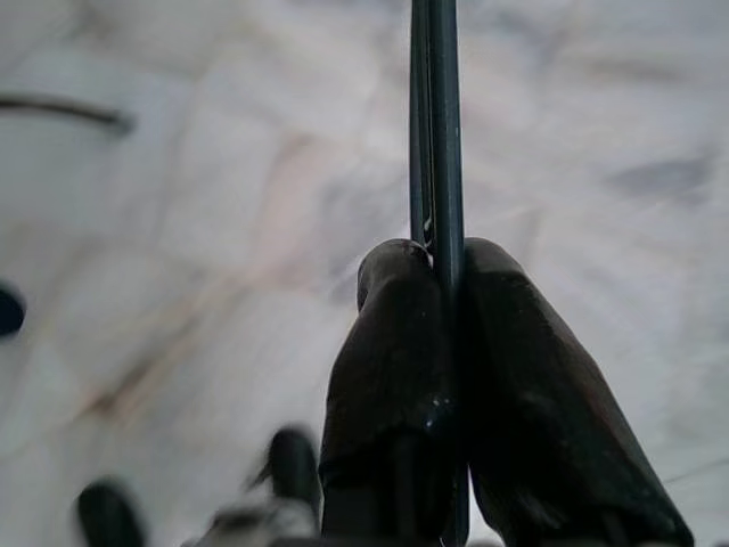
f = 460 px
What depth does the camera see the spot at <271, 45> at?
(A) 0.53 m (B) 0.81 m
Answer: (B) 0.81 m
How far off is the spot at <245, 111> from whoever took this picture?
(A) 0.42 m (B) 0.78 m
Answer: (B) 0.78 m
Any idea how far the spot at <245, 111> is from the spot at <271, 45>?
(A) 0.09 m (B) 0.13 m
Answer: (B) 0.13 m
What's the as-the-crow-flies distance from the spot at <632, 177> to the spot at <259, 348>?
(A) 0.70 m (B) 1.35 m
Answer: (A) 0.70 m
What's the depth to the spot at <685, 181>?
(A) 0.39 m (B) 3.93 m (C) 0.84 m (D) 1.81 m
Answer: (C) 0.84 m
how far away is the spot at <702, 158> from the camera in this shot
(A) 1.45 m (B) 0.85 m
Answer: (B) 0.85 m
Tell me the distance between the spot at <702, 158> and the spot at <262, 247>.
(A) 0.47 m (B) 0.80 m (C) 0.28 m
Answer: (B) 0.80 m
